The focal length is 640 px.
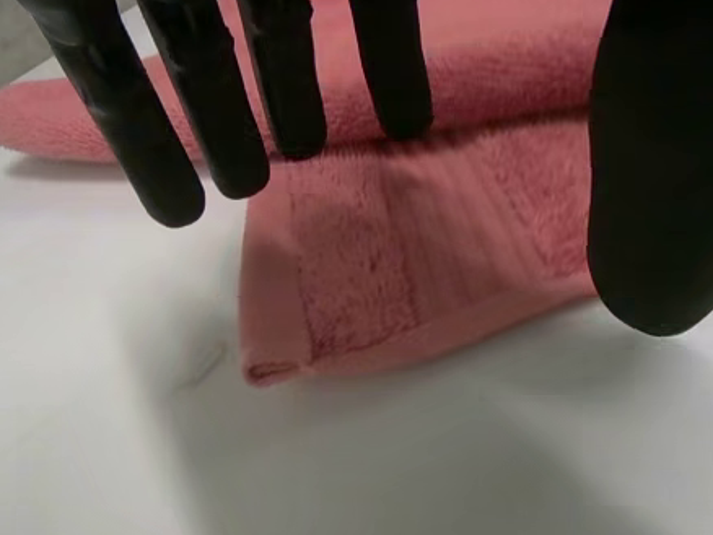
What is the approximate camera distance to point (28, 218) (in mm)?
309

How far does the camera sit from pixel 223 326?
0.18 metres

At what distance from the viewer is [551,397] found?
12.5 cm

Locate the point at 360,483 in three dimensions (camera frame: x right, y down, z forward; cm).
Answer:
(0.1, 4.4, 12.8)

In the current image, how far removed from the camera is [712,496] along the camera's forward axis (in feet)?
0.34

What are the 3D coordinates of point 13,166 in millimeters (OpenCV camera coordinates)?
(-205, -60, 387)

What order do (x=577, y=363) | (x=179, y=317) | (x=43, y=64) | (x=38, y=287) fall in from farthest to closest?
(x=43, y=64) → (x=38, y=287) → (x=179, y=317) → (x=577, y=363)

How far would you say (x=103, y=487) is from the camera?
0.16 m

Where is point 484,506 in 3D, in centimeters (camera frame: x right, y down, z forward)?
(2.3, 4.4, 11.5)

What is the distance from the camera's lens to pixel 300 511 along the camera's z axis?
129 millimetres

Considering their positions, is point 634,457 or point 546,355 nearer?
point 634,457

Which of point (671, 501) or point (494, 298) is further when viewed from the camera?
point (494, 298)

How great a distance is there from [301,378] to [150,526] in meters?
0.05

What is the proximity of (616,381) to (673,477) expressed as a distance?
0.02 meters

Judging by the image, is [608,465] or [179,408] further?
[179,408]

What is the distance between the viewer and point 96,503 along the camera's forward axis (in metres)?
0.15

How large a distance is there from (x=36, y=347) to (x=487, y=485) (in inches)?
6.52

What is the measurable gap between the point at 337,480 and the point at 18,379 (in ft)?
0.42

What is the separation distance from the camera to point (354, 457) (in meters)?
0.13

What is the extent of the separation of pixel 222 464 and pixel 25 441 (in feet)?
0.24

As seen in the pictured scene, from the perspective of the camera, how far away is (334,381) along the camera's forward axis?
0.15 metres

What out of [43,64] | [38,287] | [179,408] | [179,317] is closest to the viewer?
[179,408]

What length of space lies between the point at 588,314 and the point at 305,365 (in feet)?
0.21
